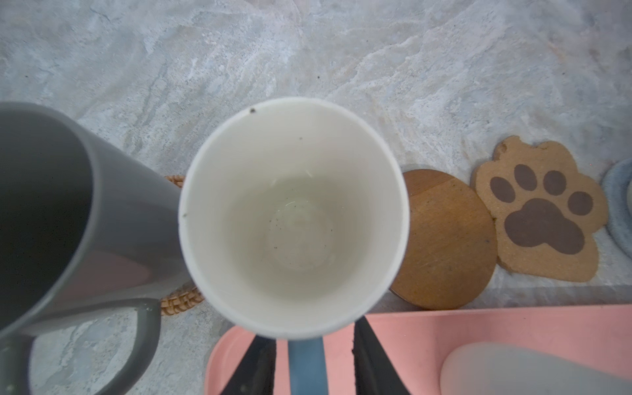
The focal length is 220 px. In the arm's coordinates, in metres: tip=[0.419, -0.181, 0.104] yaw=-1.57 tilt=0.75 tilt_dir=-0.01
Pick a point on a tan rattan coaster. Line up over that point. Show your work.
Tan rattan coaster: pixel (178, 300)
Where the gripper would land: (309, 330)
Error right in the picture ~ -0.102 m
Error up in the picture ~ 0.002 m
Picture right, in the arm's axes = (cos(yaw), sin(yaw)) = (cos(-1.57), sin(-1.57)) = (0.001, -1.000)
Picture up, in the arm's axes = (-sin(yaw), cos(yaw)) = (1.000, 0.001)
Move = error right * picture right + error up * picture up = -0.102 * (0.001, -1.000) + 0.002 * (1.000, 0.001) = (0.002, 0.102) m
Goal = tip + move = (0.419, -0.181) + (0.002, 0.102) = (0.421, -0.079) m
Distance to move = sqrt(0.002**2 + 0.102**2) = 0.102 m
Lined up before moving (within 0.02 m)? 0.102 >= 0.02, so no
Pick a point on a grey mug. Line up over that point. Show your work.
Grey mug: pixel (51, 205)
Where the gripper would land: (309, 330)
Error right in the picture ~ -0.133 m
Error up in the picture ~ 0.054 m
Picture right, in the arm's axes = (cos(yaw), sin(yaw)) = (cos(-1.57), sin(-1.57)) = (0.001, -1.000)
Picture up, in the arm's axes = (-sin(yaw), cos(yaw)) = (1.000, 0.001)
Move = error right * picture right + error up * picture up = -0.133 * (0.001, -1.000) + 0.054 * (1.000, 0.001) = (0.054, 0.133) m
Goal = tip + move = (0.419, -0.181) + (0.054, 0.133) = (0.473, -0.048) m
Distance to move = sqrt(0.054**2 + 0.133**2) = 0.144 m
Lined up before moving (within 0.02 m)? 0.144 >= 0.02, so no
